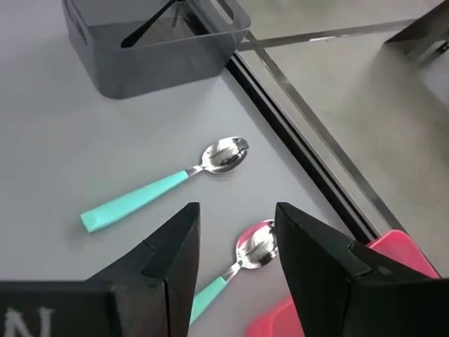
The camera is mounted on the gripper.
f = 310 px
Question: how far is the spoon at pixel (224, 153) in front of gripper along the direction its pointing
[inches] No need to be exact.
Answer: Roughly 9 inches

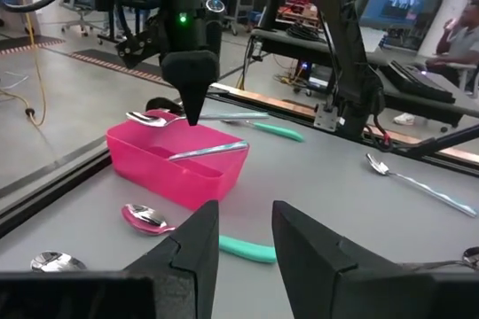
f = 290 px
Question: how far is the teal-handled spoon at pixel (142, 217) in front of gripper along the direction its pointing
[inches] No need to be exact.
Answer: Roughly 8 inches

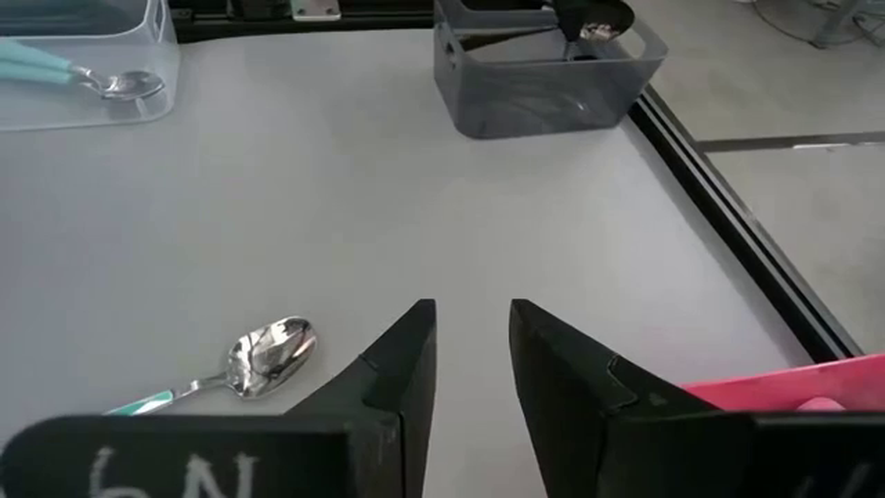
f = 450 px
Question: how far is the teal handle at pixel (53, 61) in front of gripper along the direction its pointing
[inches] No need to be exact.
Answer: Roughly 11 inches

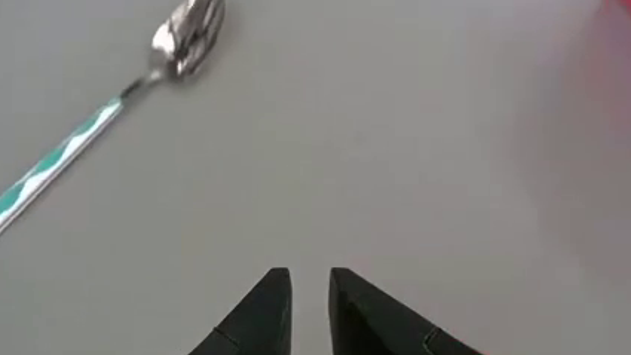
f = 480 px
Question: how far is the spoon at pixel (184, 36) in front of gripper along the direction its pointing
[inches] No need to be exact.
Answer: Roughly 7 inches

